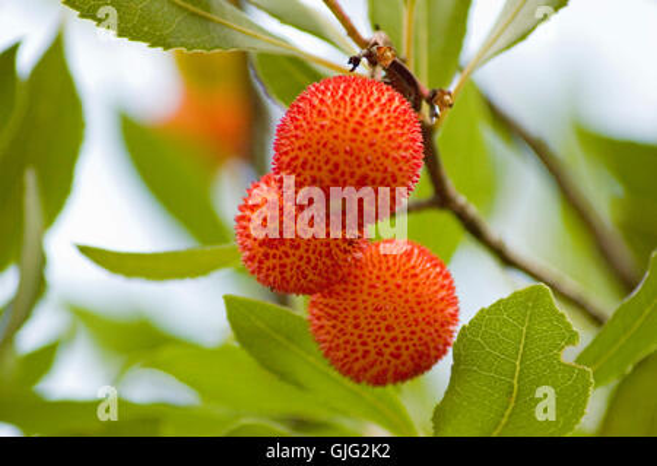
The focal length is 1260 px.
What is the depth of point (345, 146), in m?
0.160
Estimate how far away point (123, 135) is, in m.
0.273
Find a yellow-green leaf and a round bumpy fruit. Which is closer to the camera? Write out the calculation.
Yellow-green leaf: pixel (310, 364), depth ~ 19.4 cm
Round bumpy fruit: pixel (351, 138), depth ~ 16.1 cm
Comparison: 16.1 < 19.4
Answer: round bumpy fruit
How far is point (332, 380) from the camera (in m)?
0.196
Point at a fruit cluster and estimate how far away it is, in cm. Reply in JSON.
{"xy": [349, 272], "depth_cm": 17.6}
